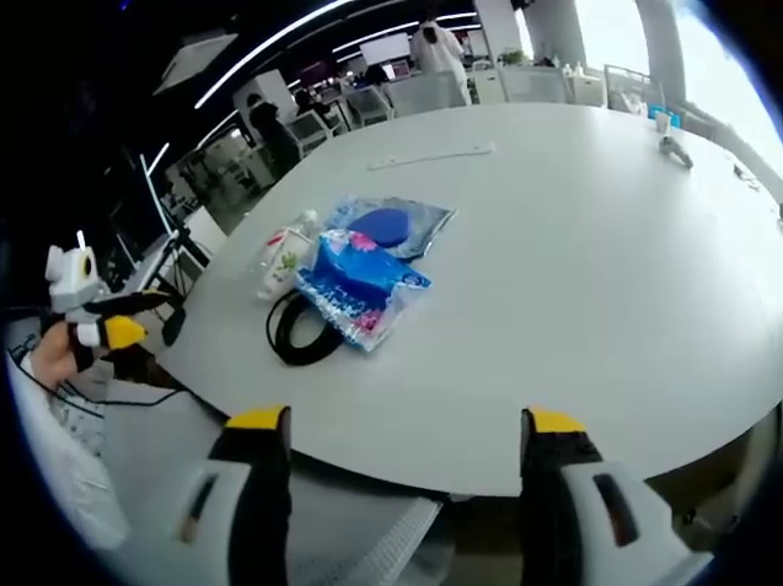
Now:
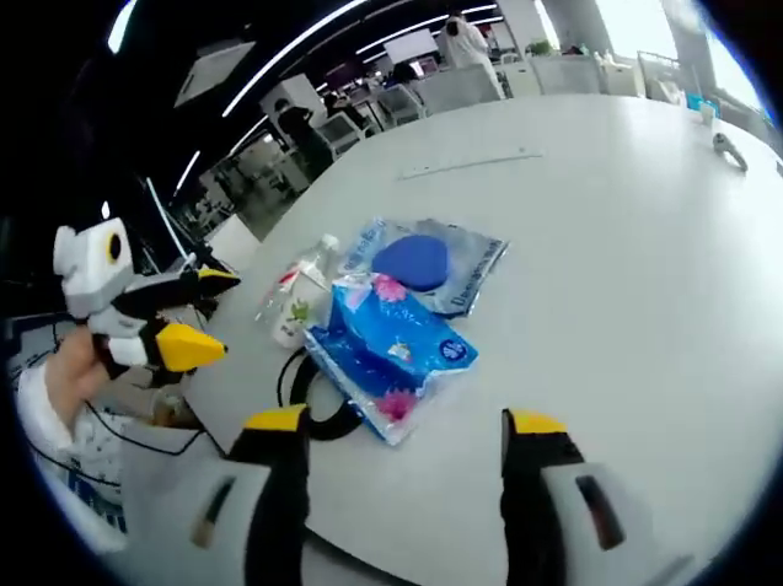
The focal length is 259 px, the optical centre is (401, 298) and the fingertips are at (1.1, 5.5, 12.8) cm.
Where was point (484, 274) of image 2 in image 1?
[435, 231]
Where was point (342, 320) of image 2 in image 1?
[327, 261]
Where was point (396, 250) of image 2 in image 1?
[366, 219]
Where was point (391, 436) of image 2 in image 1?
[366, 343]
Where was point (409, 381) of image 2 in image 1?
[380, 297]
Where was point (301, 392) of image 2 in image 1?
[287, 328]
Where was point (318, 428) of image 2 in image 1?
[301, 353]
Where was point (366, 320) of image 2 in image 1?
[346, 260]
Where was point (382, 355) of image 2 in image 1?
[360, 280]
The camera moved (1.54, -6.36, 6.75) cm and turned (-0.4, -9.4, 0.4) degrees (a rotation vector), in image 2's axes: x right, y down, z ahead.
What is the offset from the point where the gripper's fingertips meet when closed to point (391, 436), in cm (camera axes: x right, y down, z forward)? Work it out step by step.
Same point in image 1: (366, 343)
Lens distortion: too large to triangulate
Depth ≈ 17.9 cm
Right of the camera ≈ -0.8 cm
Down from the camera ≈ 10.7 cm
From the fingertips = (right, down, depth) − fingertips = (-0.8, 10.7, 17.9) − (1.1, 5.5, 12.8) = (-1.9, 5.2, 5.1) cm
Between the fingers? no
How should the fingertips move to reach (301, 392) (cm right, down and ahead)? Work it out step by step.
Same point in image 1: (287, 328)
Lens distortion: too large to triangulate
Depth ≈ 25.4 cm
Right of the camera ≈ -10.9 cm
Down from the camera ≈ 10.3 cm
From the fingertips = (right, down, depth) − fingertips = (-10.9, 10.3, 25.4) − (1.1, 5.5, 12.8) = (-12.0, 4.8, 12.6) cm
Between the fingers? no
